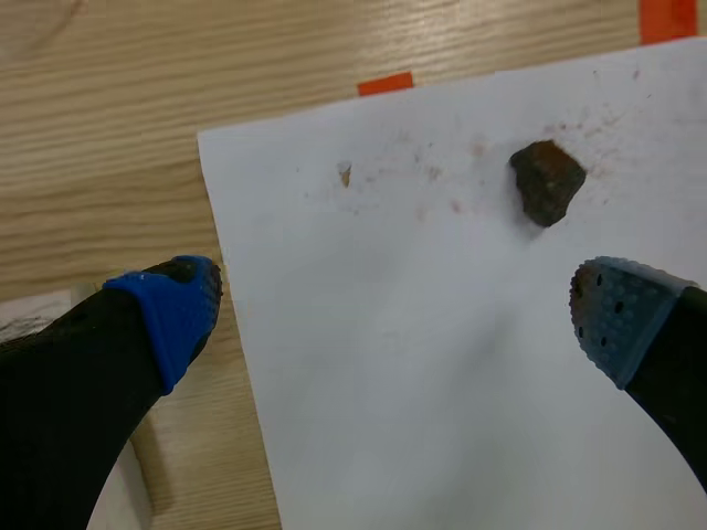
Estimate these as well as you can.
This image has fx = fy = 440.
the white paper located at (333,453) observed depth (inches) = 6.9
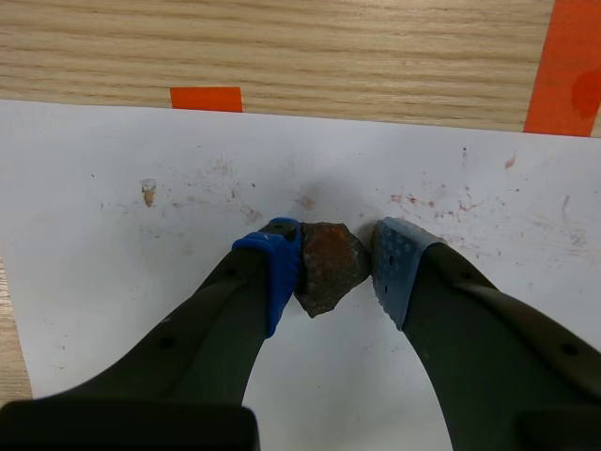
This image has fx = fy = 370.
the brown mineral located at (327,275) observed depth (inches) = 4.9
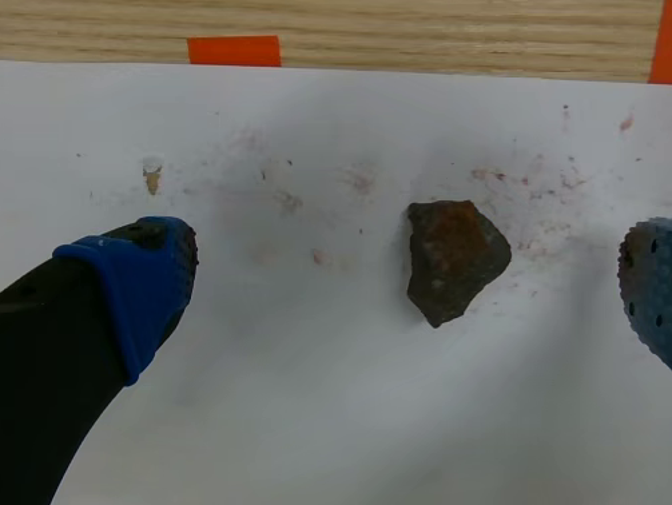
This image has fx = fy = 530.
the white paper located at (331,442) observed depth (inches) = 5.9
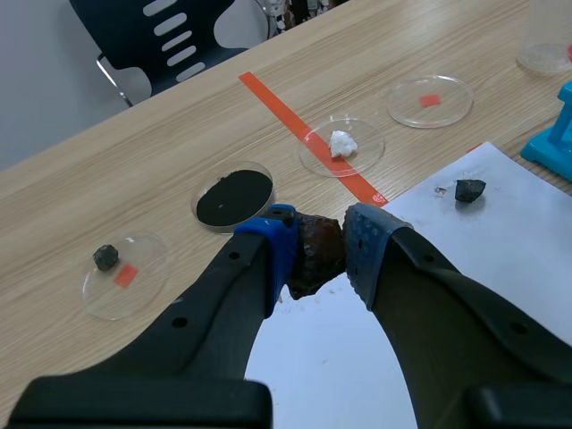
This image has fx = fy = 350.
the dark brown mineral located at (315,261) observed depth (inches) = 5.6
